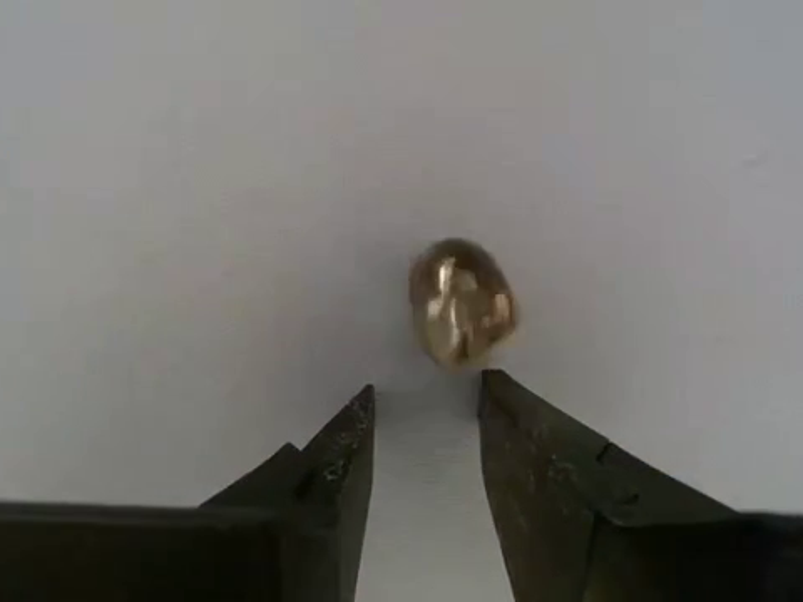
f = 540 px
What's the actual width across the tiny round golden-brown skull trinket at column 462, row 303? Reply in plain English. The real-world width of the tiny round golden-brown skull trinket at column 462, row 303 is close to 1.8 centimetres.
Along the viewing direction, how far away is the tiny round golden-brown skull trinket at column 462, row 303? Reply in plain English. From the look of it, the tiny round golden-brown skull trinket at column 462, row 303 is 9.4 centimetres from the camera.
